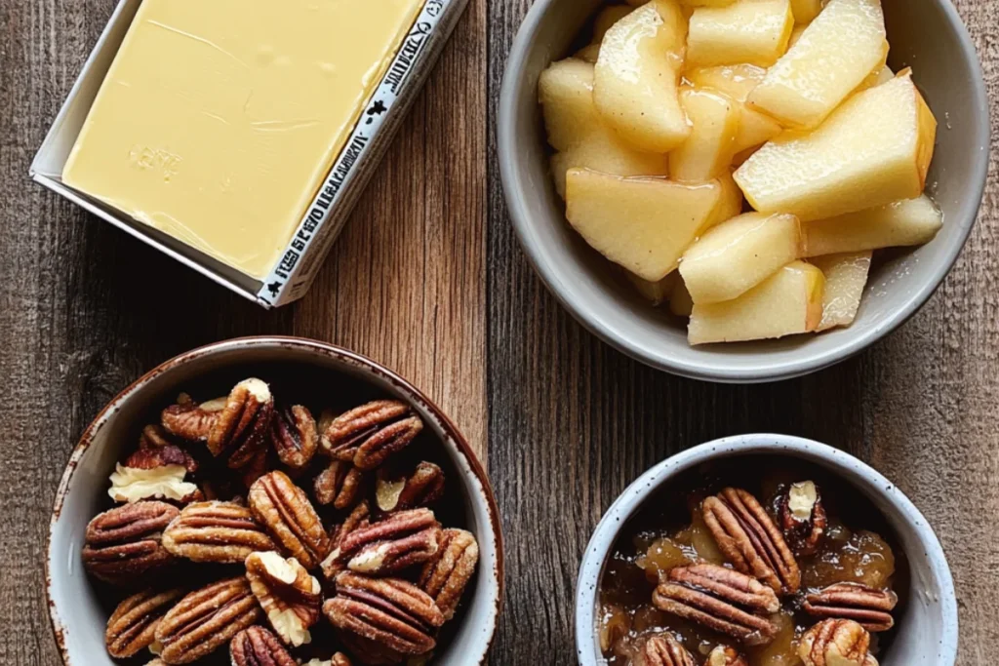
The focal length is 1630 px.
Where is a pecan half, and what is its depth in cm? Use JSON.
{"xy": [720, 601], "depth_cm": 40.8}
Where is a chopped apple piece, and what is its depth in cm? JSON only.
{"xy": [847, 156], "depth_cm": 40.6}
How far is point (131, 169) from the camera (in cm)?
42.4
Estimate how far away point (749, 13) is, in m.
0.414
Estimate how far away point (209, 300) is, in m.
0.461
